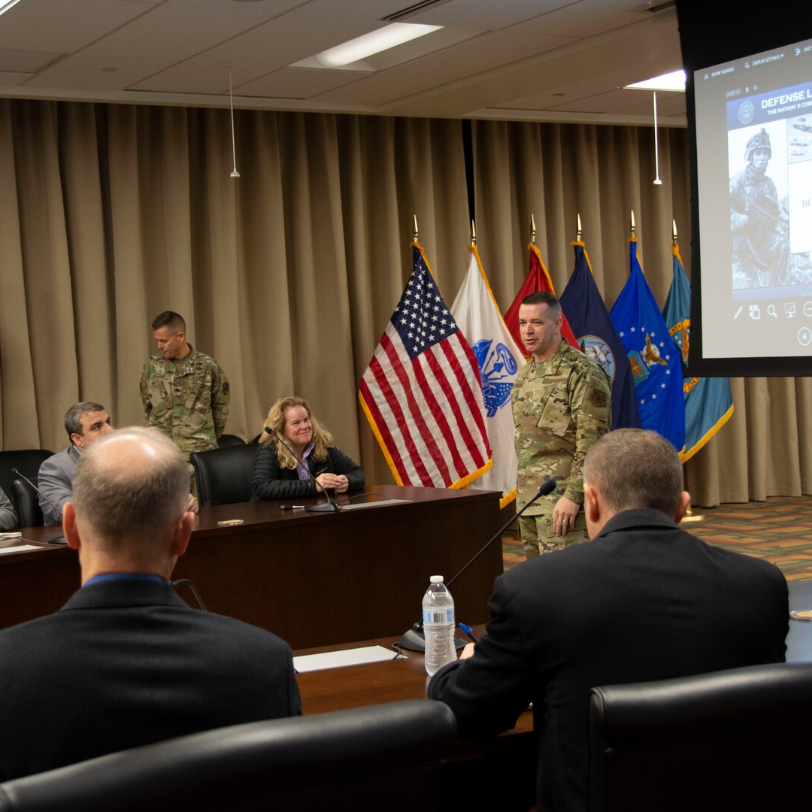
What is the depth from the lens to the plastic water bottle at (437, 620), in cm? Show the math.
Opposite edges: (433, 575), (438, 670)
Real size across the view ≈ 20.0 cm
Size in pixels = √((438 - 433)² + (670 - 575)²) = 95 px
Focal length ≈ 1110 px
Depth = focal length × real size / size in pixels = 1110 × 20.0 / 95 = 233.7 cm
